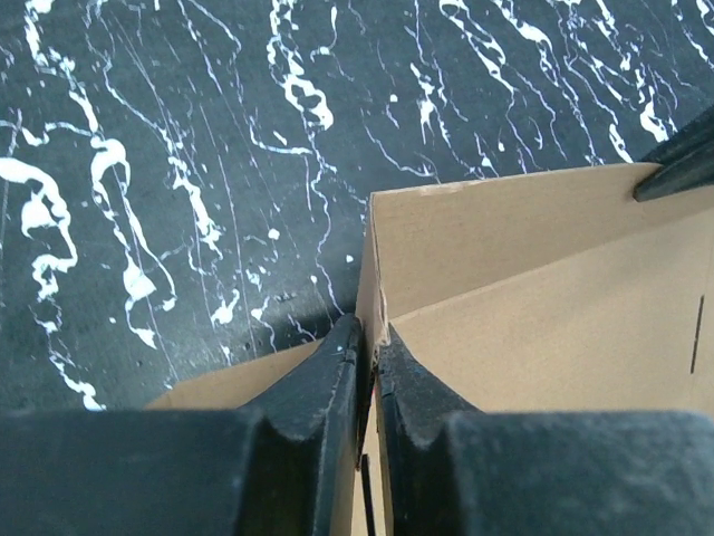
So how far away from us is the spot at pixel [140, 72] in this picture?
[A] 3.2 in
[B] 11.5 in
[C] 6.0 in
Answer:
[B] 11.5 in
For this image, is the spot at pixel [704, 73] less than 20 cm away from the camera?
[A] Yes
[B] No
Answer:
[B] No
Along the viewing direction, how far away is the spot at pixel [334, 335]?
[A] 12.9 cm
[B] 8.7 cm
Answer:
[A] 12.9 cm
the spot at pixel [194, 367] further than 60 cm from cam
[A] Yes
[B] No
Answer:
[B] No
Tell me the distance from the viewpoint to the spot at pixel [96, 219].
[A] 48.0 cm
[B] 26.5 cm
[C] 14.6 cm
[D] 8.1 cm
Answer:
[B] 26.5 cm
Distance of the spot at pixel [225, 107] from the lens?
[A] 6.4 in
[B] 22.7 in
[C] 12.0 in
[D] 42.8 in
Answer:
[C] 12.0 in
